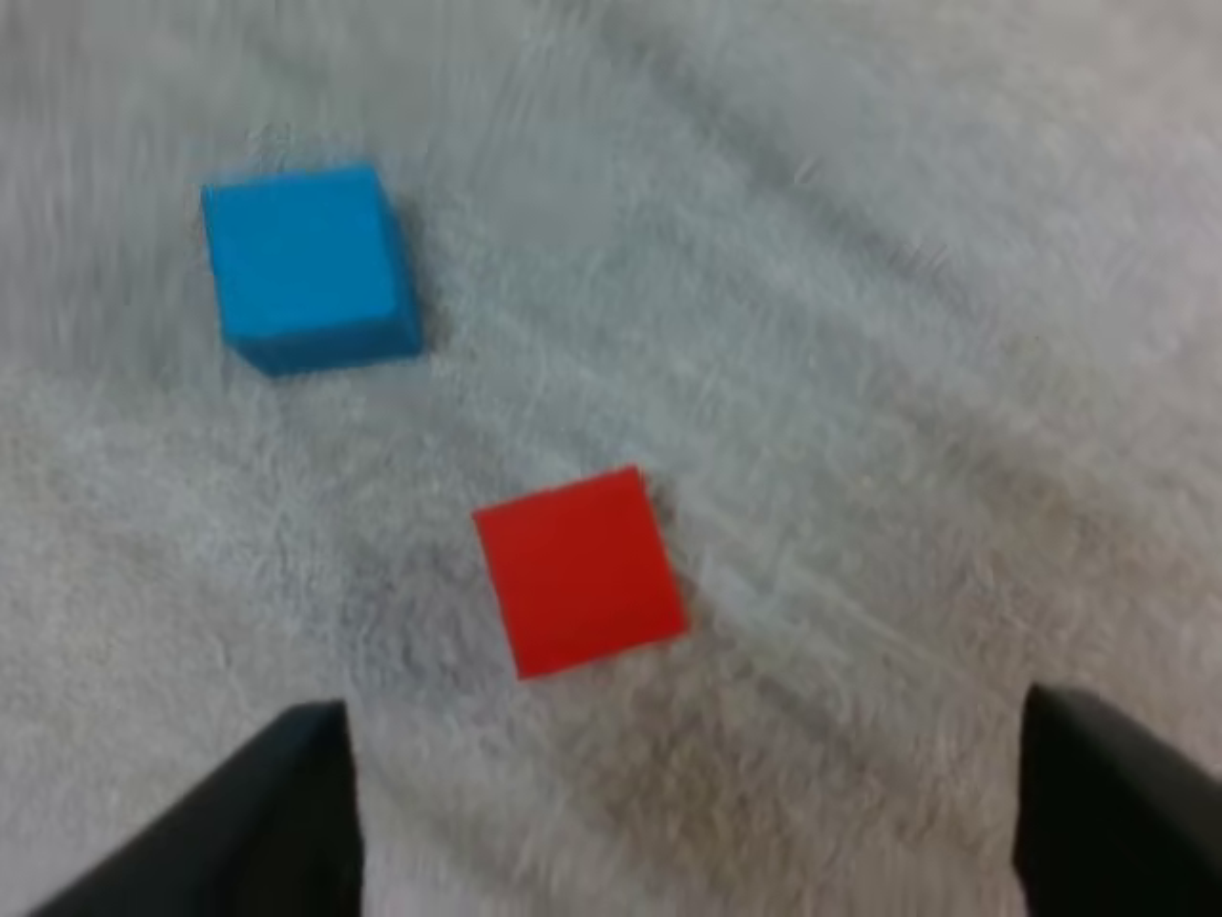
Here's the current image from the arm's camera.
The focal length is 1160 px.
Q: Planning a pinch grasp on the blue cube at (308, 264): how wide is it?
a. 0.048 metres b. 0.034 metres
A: a
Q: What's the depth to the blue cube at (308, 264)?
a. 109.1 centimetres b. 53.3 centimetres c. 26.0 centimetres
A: c
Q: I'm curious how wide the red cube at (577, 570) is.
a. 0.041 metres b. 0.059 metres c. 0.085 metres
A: a
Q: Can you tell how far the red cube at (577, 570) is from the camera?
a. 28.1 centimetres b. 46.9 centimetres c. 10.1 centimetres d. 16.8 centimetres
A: a
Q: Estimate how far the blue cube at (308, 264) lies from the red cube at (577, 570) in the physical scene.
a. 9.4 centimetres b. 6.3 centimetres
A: a
